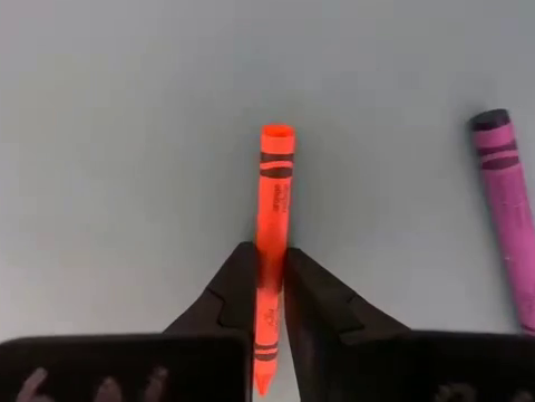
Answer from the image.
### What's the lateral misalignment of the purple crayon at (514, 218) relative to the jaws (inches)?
Right by 2.5in.

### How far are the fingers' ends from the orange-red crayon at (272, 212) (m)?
About 0.020m.

